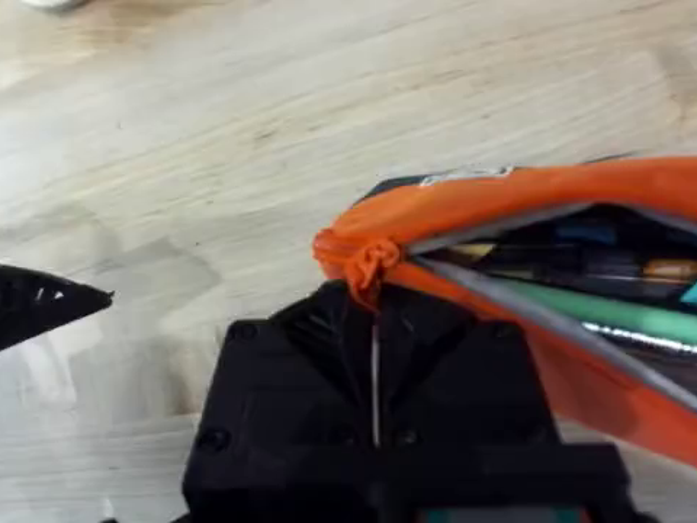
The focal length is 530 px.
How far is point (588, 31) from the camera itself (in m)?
0.246

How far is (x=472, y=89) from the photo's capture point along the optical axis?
263mm

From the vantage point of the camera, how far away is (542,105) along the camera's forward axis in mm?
252

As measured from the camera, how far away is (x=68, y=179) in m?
0.344

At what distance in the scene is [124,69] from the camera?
13.15 inches

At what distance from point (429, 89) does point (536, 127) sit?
5.8cm

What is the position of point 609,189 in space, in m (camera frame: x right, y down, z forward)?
(0.093, -0.026, 0.185)

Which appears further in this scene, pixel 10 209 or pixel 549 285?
pixel 10 209

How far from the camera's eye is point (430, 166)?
269 millimetres

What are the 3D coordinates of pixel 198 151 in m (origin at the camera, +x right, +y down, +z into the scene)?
(-0.088, -0.064, 0.314)

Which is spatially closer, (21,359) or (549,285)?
(549,285)

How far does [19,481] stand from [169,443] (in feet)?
0.378

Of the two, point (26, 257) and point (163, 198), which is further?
point (26, 257)

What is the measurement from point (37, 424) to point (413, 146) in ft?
0.951

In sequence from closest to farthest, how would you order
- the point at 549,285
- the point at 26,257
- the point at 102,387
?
the point at 549,285, the point at 102,387, the point at 26,257

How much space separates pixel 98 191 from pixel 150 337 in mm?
99

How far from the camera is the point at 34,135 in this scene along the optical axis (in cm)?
35.5

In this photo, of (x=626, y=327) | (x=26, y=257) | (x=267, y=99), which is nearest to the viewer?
(x=626, y=327)

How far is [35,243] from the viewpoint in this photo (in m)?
0.351

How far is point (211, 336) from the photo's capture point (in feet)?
1.004

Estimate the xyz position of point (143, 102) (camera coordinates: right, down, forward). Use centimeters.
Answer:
(-12.5, -9.7, 32.8)

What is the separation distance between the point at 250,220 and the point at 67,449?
185 millimetres

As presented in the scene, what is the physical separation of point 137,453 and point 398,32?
0.281 metres
